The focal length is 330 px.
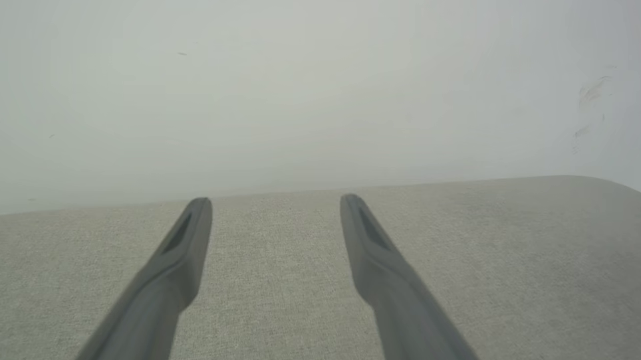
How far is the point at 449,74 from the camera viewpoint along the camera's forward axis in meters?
0.62

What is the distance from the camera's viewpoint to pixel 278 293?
0.27 m

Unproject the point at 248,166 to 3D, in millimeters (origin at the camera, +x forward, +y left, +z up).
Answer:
(587, 132, 26)

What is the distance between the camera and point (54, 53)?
0.43 metres

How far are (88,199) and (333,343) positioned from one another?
1.690 feet

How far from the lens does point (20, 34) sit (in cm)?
40.3

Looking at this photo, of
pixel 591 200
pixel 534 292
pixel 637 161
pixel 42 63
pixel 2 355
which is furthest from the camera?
pixel 637 161

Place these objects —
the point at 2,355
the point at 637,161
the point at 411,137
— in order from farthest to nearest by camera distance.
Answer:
1. the point at 637,161
2. the point at 411,137
3. the point at 2,355

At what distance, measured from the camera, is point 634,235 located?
16.07 inches

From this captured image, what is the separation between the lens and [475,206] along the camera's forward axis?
43.9 centimetres

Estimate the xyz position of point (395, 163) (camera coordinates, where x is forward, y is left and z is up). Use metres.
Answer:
(0.675, -0.149, 0.034)

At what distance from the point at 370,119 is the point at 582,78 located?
1.556ft

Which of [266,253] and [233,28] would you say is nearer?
[266,253]

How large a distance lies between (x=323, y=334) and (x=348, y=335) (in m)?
0.02

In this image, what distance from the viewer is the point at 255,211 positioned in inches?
15.36

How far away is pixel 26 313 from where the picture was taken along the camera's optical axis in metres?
0.23

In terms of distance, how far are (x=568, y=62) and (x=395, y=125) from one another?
1.261 feet

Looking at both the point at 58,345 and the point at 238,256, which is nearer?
the point at 58,345

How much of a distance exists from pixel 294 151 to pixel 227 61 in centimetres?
19.2

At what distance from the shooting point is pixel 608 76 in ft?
2.39

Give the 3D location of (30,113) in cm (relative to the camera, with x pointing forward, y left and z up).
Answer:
(44.9, 44.0, 10.1)

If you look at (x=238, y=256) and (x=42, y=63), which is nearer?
(x=238, y=256)

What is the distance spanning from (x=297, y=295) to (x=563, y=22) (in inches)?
28.24
